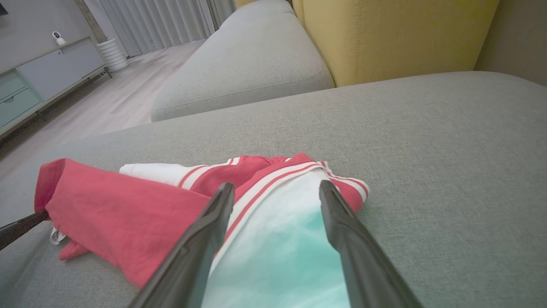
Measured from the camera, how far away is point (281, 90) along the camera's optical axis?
568 mm

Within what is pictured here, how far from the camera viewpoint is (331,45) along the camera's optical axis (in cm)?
58.7

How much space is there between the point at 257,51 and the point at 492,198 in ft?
2.384

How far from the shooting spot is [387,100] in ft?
1.059

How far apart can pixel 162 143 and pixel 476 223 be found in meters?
0.414

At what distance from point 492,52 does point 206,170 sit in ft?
2.146

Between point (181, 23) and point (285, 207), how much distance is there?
406.2 centimetres

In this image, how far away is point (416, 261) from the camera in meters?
0.158

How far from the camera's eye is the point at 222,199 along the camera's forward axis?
0.309ft

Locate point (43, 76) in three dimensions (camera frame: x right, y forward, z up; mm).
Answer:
(-2133, 1820, 879)

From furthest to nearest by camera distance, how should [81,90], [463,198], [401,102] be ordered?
[81,90], [401,102], [463,198]

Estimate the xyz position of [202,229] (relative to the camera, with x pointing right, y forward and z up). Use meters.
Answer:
(-0.027, 0.079, -0.022)

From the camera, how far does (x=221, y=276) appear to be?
153mm

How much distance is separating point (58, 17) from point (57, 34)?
0.986 feet

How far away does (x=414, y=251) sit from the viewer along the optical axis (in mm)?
163

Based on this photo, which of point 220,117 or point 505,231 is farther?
point 220,117

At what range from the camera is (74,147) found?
451mm

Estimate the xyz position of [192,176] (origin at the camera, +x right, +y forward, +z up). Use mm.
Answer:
(-74, 190, -5)

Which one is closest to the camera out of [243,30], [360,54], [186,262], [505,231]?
[186,262]

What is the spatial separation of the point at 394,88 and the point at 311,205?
314mm

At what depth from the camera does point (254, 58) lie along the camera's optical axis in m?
0.660

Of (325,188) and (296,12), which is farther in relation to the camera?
(296,12)

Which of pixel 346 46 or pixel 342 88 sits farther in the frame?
pixel 346 46
